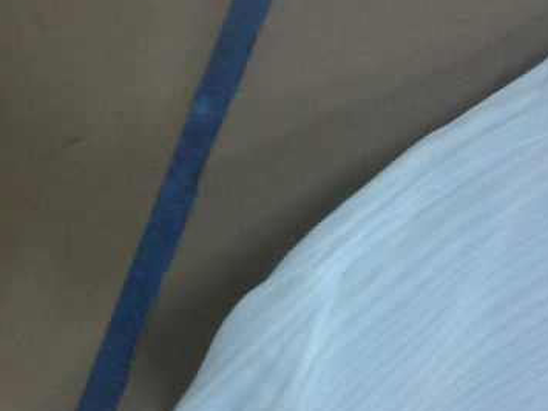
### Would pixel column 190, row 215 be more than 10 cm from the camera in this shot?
Yep.

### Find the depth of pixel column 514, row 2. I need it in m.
0.202 m.

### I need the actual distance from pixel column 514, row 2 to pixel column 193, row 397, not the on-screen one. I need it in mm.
136 mm.

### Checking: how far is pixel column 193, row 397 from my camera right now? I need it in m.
0.173 m.

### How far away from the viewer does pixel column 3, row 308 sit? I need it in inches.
6.3 in.

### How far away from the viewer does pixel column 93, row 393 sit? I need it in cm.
17.0 cm.

